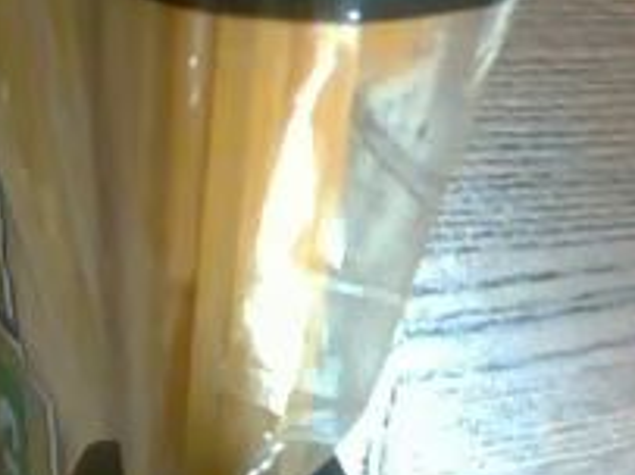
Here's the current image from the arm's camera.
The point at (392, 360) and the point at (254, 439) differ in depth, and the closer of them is the point at (254, 439).
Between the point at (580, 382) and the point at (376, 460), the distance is 5 cm.
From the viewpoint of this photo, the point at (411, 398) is 22 cm away.
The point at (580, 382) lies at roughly 23 cm from the camera.
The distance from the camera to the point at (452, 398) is 22 cm.
